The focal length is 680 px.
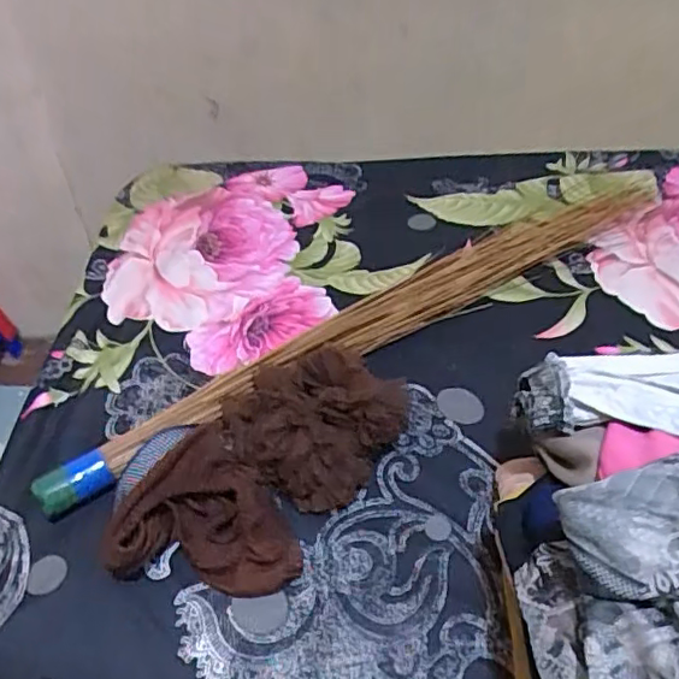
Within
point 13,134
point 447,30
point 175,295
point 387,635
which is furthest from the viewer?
point 13,134

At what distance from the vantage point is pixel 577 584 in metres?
0.371

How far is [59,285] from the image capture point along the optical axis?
157.7cm

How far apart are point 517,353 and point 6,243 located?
44.86 inches

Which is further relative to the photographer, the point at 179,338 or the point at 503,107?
the point at 503,107

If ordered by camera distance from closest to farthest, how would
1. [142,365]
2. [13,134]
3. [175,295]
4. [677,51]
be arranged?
[142,365] → [175,295] → [677,51] → [13,134]

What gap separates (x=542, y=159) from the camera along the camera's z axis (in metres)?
0.934

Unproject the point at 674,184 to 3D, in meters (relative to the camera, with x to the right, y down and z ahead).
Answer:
(0.439, -0.203, 0.886)

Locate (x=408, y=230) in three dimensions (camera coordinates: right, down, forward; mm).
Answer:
(88, -138, 858)

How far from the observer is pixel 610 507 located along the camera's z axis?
33.1cm

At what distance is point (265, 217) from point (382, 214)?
155 mm

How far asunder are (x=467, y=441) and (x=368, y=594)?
0.171 m

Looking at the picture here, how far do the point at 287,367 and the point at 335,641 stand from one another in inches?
9.48

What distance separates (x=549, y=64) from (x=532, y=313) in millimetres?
504

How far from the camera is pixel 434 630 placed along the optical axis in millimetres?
505

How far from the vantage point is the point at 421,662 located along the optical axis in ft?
1.605

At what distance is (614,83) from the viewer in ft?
3.672

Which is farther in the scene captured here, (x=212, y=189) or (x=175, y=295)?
(x=212, y=189)

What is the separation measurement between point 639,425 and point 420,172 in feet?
1.953

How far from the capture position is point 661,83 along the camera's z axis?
44.01 inches

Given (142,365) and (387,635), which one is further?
(142,365)

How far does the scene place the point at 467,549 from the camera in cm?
55.0

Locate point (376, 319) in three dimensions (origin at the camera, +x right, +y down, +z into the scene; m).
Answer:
(0.038, -0.021, 0.702)
